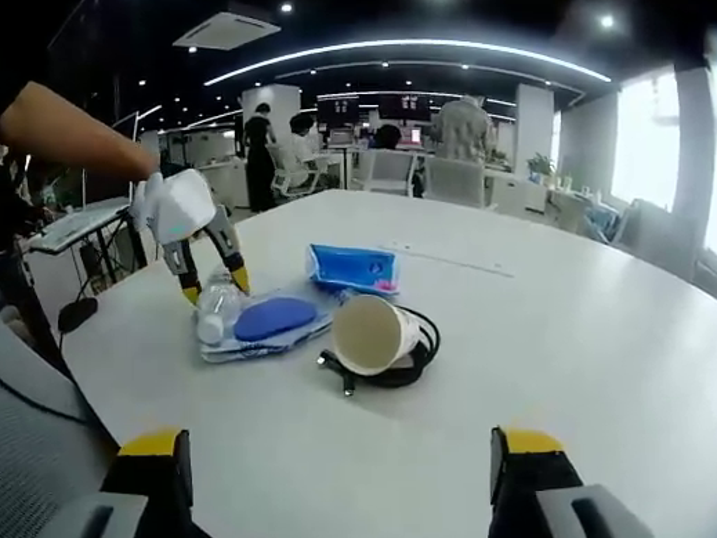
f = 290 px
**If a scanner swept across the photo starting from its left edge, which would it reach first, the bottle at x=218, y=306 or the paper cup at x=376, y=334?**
The bottle.

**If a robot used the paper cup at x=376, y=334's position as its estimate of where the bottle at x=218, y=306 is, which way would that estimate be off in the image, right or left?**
Right.

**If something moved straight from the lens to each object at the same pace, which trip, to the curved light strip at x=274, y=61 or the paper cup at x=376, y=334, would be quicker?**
The paper cup.

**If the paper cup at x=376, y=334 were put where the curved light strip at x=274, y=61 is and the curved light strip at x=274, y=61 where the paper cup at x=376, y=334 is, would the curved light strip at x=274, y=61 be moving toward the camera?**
Yes.

